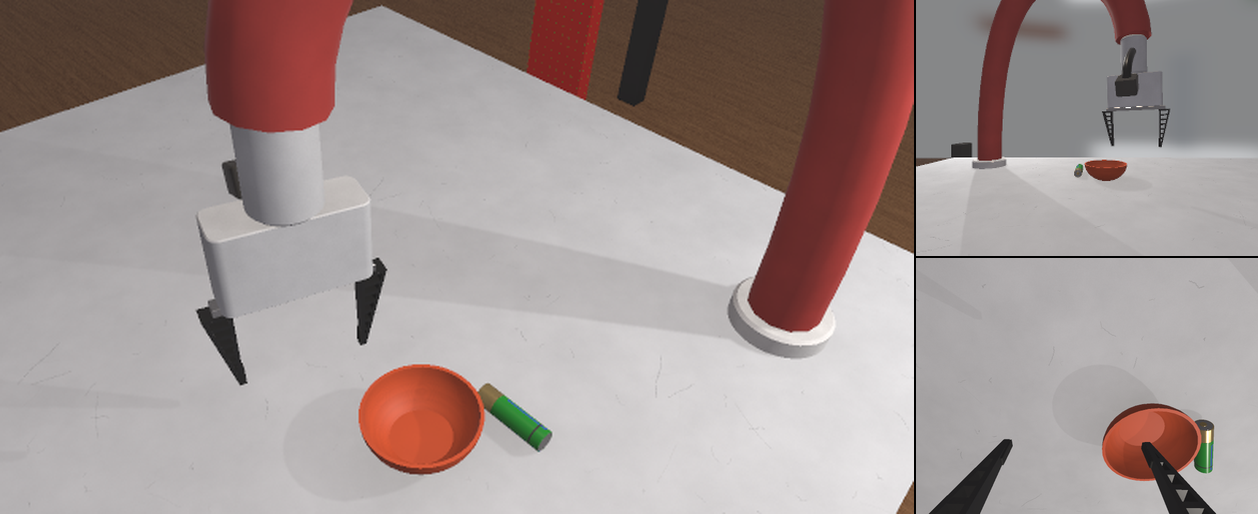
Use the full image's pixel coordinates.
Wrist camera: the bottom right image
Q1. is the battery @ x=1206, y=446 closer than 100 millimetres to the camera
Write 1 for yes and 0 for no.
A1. 0

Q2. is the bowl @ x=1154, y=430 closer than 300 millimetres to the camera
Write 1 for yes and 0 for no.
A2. 1

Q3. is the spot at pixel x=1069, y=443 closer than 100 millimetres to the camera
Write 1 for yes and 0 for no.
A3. 0

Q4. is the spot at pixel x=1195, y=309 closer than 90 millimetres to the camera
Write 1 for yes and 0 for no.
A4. 0

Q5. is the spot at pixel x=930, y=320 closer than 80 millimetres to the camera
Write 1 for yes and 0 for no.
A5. 0

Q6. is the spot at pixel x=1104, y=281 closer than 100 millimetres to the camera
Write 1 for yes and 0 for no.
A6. 0

